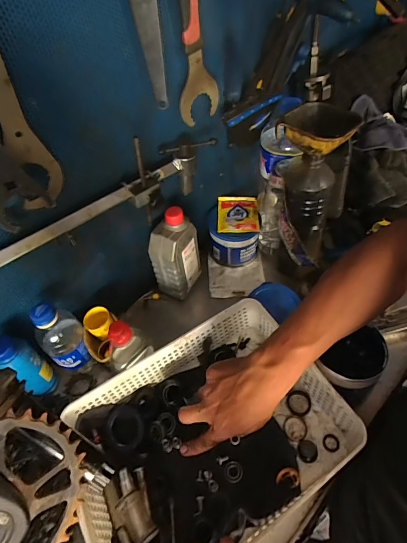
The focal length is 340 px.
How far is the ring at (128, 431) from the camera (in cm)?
49.7
